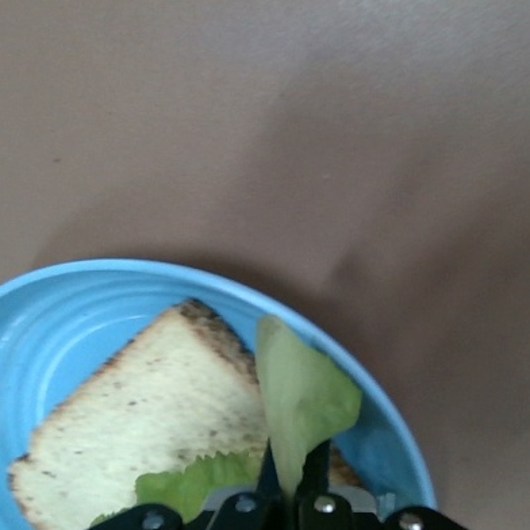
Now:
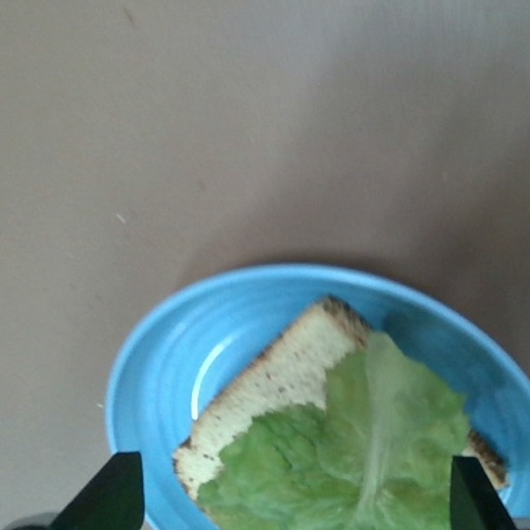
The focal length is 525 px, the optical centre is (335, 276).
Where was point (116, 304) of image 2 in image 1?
out of view
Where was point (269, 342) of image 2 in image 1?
[119, 347]
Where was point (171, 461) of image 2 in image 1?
[6, 477]
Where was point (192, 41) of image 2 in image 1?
out of view
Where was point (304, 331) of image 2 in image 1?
[158, 338]
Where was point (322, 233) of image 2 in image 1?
[191, 227]
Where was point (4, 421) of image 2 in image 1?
out of view
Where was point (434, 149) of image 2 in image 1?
[316, 142]
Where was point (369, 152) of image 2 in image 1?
[245, 138]
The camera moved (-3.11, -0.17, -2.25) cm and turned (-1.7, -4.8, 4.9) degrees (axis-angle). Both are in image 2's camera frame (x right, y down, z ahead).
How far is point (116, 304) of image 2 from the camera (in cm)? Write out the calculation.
In image 1: out of view, so can't triangulate
Depth ≈ 24.5 cm
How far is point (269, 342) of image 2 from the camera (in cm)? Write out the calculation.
In image 1: (119, 347)
Lens distortion: small
With the camera's turn undone = (119, 347) rotated by (1.7, 4.8, -4.9) degrees = (175, 345)
Parallax in x = 175 - 269 = -94 px
Pixels from centre = 175 - 335 = -160 px
Depth = (focal length · move right - pixels from centre · move ahead) / parallax = (525 · (-3.11) - (-160) · (-2.25)) / (-94) = (-1632.75 - 360) / (-94) = -1992.75 / (-94) = 21.2 cm
